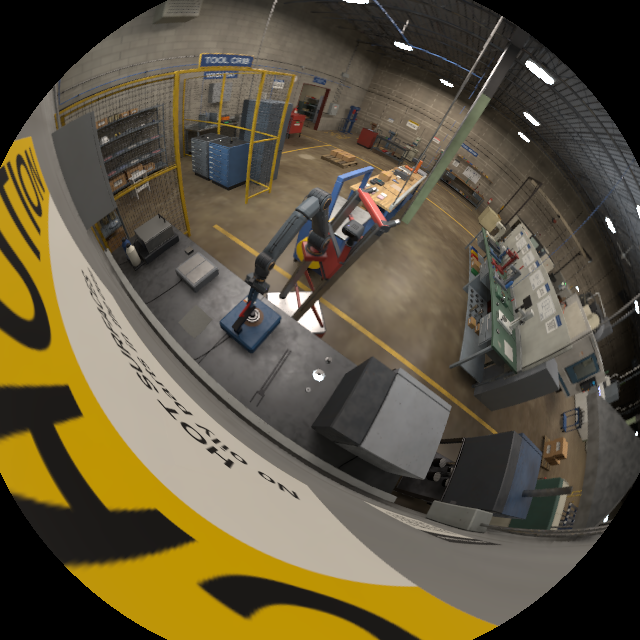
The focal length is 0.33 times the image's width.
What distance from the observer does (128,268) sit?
48.85 inches

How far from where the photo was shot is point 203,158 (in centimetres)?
287.2

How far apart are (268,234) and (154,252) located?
6.247ft

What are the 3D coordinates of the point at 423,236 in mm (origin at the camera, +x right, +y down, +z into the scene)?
(2395, -1933, 4291)

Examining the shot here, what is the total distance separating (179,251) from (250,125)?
10.226 feet

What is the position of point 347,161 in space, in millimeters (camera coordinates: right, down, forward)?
(824, -4751, 5148)

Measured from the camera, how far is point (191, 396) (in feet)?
1.129

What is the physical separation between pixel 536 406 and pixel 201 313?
6768 mm

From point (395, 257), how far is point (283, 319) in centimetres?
285.1

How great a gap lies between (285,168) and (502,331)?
5.484m

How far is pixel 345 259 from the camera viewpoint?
133.0 centimetres

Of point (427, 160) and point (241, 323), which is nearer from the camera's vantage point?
point (241, 323)

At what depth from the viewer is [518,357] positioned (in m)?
2.027

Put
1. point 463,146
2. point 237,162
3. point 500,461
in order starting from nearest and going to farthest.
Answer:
point 500,461 < point 237,162 < point 463,146

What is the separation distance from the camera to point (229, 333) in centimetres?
121.8

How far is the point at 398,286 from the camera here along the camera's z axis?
3.176 m

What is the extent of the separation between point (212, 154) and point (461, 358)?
5.385 meters

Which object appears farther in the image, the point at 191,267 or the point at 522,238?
the point at 522,238

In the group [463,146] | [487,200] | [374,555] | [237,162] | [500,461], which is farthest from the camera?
[487,200]

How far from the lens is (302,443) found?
1.088 m

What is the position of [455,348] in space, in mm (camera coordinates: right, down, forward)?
(2175, 457, 2937)

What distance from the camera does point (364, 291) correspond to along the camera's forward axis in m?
2.918
